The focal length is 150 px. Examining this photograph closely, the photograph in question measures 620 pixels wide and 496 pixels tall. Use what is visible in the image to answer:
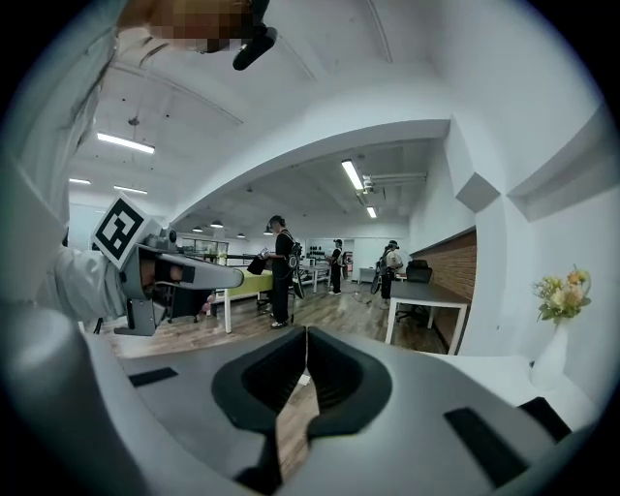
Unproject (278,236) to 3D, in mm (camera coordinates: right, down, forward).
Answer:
(-470, -235, 2154)

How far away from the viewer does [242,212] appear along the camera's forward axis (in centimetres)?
492.4

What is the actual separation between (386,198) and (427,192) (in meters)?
1.681

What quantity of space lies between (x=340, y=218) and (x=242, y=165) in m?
4.010

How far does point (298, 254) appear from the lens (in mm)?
2172

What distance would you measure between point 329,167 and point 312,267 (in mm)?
2932

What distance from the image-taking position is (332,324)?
223.1 centimetres

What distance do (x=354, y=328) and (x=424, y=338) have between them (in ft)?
3.479

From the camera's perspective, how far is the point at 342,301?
11.385 ft

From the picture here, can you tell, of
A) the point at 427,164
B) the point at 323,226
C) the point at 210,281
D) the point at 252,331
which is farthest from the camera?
the point at 323,226

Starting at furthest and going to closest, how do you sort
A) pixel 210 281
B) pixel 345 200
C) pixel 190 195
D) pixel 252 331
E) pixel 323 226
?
1. pixel 323 226
2. pixel 345 200
3. pixel 190 195
4. pixel 252 331
5. pixel 210 281

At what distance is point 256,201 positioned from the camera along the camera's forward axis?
4520 mm

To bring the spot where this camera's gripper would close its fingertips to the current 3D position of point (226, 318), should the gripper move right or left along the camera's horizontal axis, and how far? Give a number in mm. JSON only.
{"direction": "left", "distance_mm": 1050}

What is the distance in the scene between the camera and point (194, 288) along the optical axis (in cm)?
13.8

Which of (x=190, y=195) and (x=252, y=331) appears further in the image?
(x=190, y=195)

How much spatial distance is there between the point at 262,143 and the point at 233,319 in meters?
2.581

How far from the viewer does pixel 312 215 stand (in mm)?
5392

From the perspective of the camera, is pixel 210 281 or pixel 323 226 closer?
pixel 210 281

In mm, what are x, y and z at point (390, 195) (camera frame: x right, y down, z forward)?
(2338, -1658, 3752)

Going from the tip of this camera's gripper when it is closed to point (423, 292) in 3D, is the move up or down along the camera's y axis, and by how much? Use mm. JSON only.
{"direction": "down", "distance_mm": 432}

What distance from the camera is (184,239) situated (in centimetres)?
502.0

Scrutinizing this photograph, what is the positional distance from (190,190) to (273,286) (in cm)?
326.8

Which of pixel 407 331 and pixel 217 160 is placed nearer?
pixel 407 331

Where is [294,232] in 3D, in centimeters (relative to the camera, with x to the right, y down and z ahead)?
(-59.6, -73.3, 543.0)

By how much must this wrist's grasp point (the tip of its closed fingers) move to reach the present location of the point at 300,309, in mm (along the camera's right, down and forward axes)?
(-176, 1093, 2718)

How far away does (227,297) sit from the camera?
164.9cm

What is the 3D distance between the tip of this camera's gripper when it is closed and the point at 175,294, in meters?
0.169
